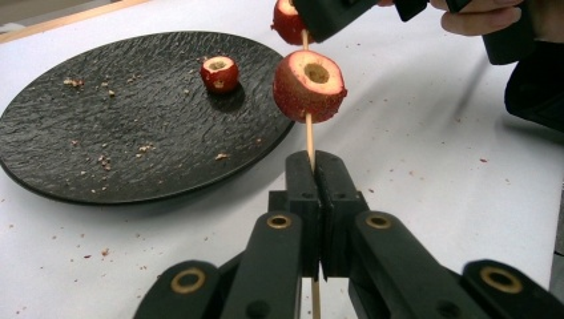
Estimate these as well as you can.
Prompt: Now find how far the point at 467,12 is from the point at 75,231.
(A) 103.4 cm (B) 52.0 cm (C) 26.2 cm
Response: C

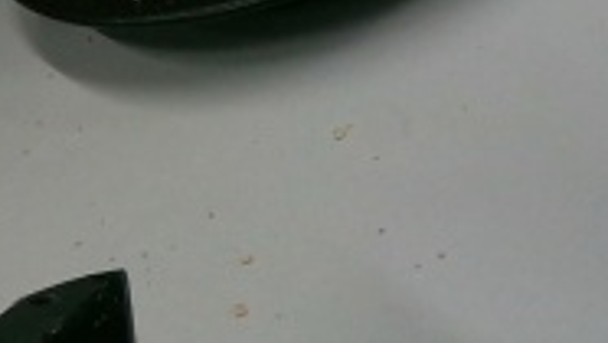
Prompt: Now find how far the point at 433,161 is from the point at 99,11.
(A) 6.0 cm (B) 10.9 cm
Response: B

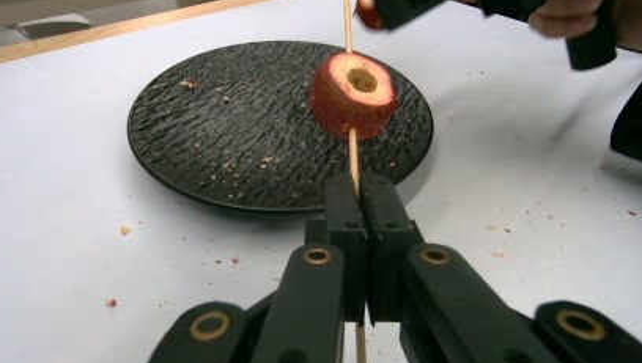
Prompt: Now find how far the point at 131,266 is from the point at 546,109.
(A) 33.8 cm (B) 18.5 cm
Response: A

